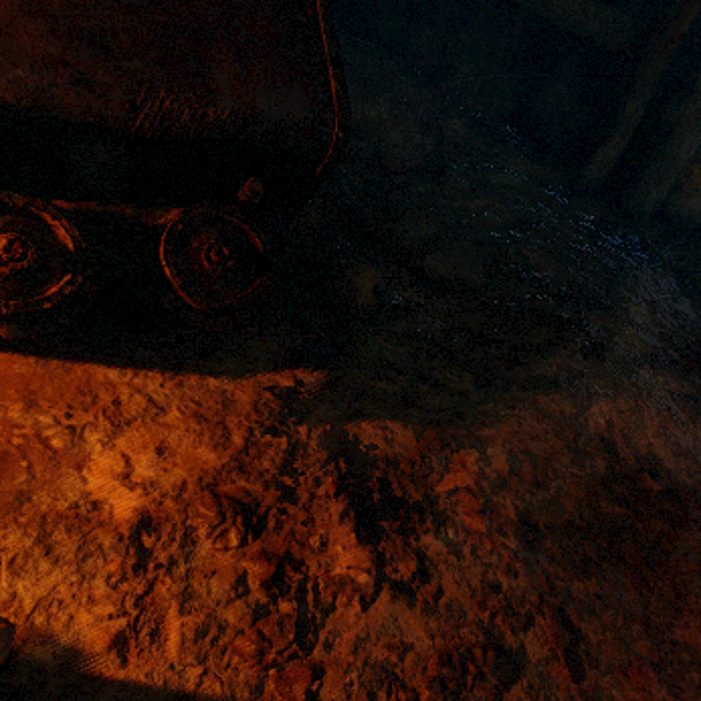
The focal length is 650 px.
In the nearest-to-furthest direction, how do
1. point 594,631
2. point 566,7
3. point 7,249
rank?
1. point 7,249
2. point 594,631
3. point 566,7

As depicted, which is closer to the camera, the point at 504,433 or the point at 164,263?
the point at 164,263

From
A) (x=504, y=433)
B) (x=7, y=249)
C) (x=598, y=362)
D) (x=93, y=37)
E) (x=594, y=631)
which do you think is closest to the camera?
(x=7, y=249)

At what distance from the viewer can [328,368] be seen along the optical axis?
8.73 ft

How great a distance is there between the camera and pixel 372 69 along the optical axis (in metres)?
4.64

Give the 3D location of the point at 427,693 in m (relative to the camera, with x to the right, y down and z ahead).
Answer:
(0.23, 0.99, 1.84)

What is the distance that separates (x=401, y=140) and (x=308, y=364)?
2.19 meters

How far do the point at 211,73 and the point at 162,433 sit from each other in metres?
1.20

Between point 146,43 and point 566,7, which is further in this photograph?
point 566,7

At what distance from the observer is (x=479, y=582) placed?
2150 millimetres

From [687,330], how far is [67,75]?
3478 millimetres

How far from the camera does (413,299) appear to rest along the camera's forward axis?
3166 mm

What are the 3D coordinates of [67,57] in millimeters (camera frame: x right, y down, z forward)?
(-797, -838, 1944)

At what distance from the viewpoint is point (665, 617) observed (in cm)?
228

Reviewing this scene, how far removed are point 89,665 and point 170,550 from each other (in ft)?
1.20

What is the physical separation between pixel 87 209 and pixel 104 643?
4.17 feet

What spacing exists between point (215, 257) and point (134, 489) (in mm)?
777

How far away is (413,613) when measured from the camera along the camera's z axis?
6.64 feet

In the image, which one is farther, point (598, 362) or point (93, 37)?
point (598, 362)

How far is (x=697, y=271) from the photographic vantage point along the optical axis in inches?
177

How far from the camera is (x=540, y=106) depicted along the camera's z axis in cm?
519

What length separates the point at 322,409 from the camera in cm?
249

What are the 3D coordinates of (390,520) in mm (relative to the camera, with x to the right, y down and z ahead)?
(151, 592, 2241)
